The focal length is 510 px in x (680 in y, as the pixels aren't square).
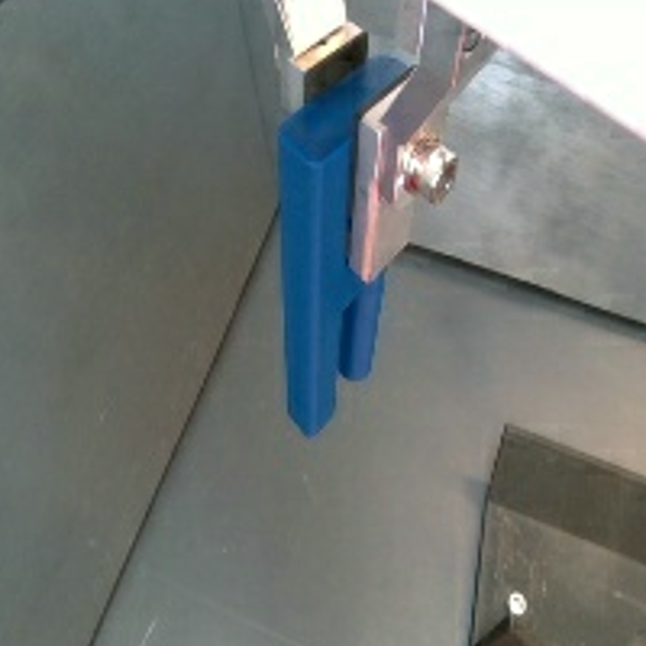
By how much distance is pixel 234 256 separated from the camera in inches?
15.75

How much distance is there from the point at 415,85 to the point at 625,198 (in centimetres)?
35.1

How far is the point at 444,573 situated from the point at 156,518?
18.7cm

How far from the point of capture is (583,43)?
6.7 centimetres

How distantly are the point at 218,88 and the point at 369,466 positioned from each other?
0.255 m

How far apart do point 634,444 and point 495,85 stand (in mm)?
227

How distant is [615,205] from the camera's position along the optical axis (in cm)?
39.2

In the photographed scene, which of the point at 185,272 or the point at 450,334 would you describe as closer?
the point at 185,272

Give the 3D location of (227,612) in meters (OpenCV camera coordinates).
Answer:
(-0.058, 0.131, 0.304)

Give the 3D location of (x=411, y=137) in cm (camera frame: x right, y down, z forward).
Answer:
(2.0, -3.2, 11.6)

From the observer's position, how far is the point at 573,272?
0.405 metres

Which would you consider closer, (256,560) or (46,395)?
(46,395)

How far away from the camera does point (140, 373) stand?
1.084 feet

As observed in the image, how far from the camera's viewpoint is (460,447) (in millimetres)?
357

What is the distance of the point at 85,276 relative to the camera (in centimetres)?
31.1

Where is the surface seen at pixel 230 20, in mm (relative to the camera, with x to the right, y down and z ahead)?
(-79, -194, 431)

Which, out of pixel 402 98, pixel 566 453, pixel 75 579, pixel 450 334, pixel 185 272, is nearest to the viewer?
pixel 402 98

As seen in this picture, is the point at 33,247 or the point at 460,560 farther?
the point at 460,560

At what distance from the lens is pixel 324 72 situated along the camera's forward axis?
134 millimetres

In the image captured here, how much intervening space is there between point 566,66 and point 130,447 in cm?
30.6

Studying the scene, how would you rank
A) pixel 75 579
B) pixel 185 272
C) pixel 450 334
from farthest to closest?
1. pixel 450 334
2. pixel 185 272
3. pixel 75 579

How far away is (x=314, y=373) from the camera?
0.171 meters

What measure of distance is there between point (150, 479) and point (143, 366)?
0.055 meters
